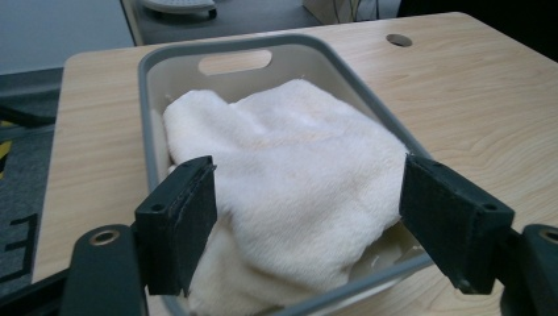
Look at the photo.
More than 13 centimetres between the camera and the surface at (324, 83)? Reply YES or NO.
YES
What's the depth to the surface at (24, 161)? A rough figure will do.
100 centimetres
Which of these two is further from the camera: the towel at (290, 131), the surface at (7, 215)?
the surface at (7, 215)
